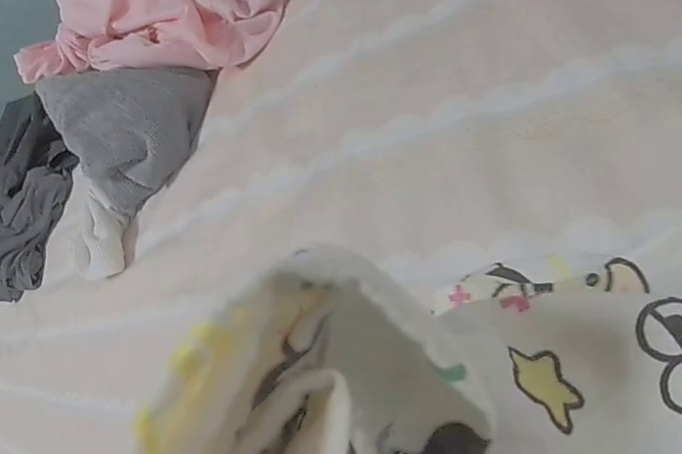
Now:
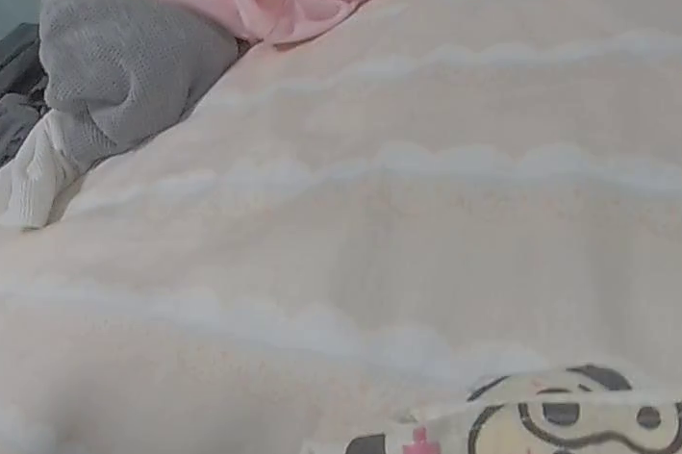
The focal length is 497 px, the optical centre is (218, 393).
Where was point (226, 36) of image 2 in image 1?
[197, 73]
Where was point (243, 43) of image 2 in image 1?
[212, 73]
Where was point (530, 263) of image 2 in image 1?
[452, 189]
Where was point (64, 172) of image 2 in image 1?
[120, 222]
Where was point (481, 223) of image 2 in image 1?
[417, 173]
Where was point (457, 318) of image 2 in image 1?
[420, 240]
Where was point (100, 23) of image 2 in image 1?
[102, 105]
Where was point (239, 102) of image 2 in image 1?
[230, 126]
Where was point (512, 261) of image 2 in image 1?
[441, 192]
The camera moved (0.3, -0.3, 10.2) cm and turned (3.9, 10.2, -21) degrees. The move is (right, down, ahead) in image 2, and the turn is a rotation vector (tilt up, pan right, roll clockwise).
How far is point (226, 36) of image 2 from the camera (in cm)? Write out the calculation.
Same point in image 1: (197, 73)
Lens distortion: too large to triangulate
Depth by eye ~ 29.1 cm
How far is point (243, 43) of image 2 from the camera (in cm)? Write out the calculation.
Same point in image 1: (212, 73)
Lens distortion: too large to triangulate
Depth by eye ~ 30.1 cm
